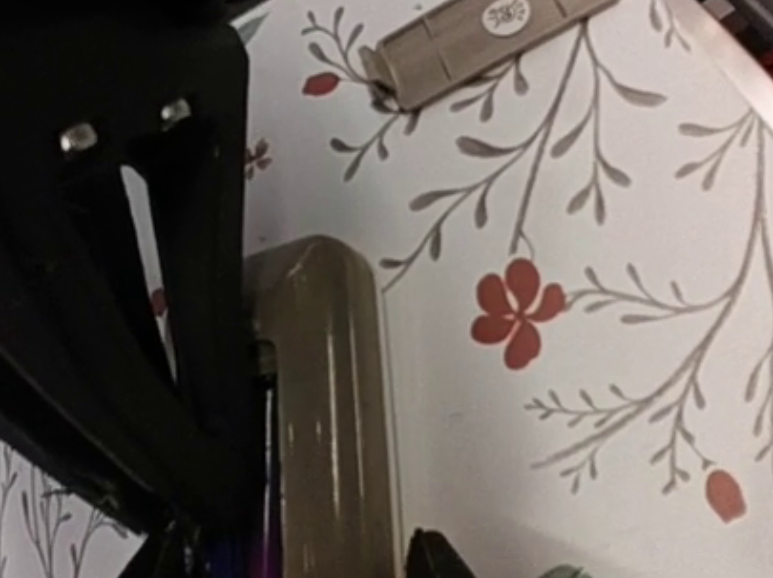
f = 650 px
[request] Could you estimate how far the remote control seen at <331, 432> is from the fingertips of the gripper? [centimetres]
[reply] 2.2 centimetres
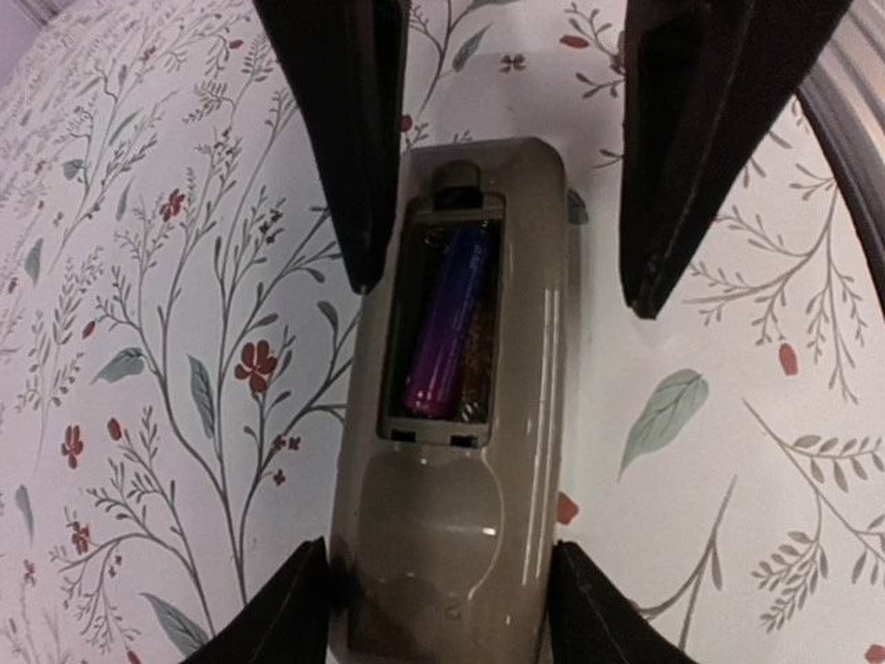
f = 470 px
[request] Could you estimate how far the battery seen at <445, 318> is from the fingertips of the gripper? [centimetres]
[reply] 5.4 centimetres
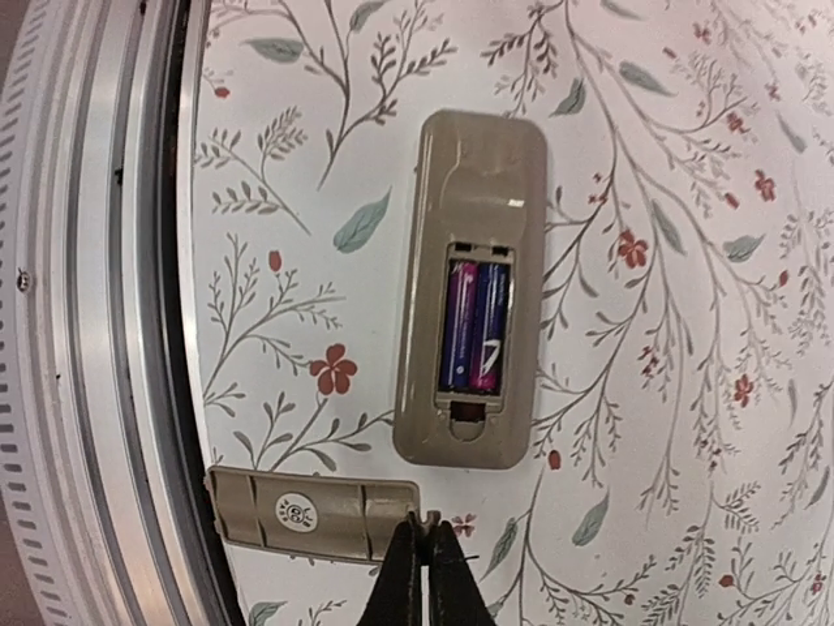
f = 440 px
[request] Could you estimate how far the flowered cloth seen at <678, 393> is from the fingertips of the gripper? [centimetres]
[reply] 13.4 centimetres
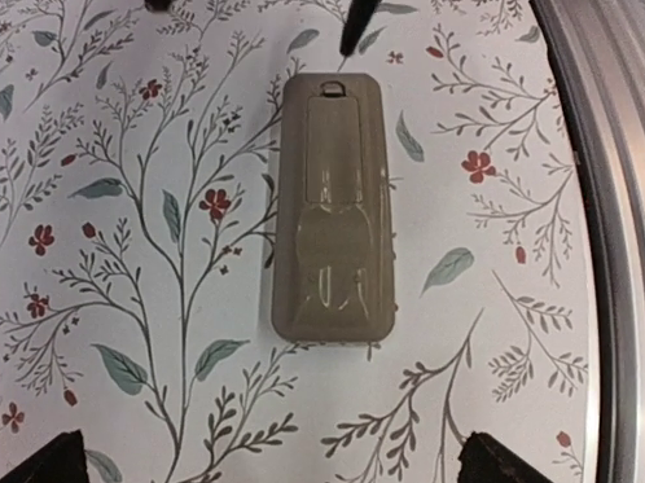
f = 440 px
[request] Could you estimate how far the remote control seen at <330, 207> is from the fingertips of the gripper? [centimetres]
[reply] 10.8 centimetres
